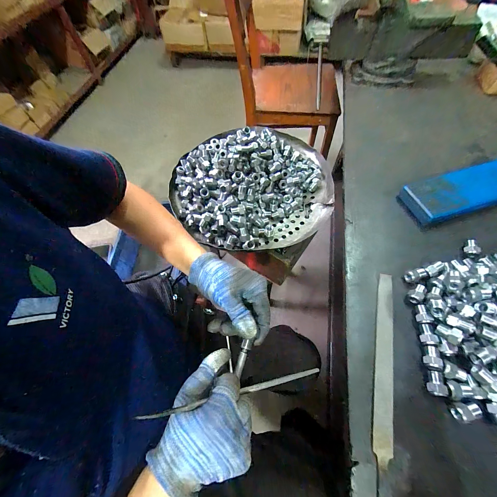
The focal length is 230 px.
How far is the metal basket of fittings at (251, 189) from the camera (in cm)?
54.1
